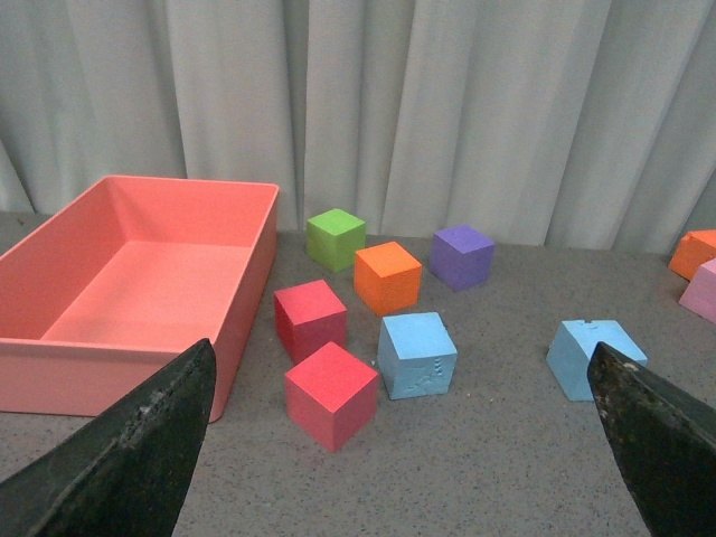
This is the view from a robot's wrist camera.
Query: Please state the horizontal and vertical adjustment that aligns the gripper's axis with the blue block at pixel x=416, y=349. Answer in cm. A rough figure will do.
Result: Right: 5 cm, then down: 20 cm
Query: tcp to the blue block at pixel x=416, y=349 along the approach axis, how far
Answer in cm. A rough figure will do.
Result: Approx. 25 cm
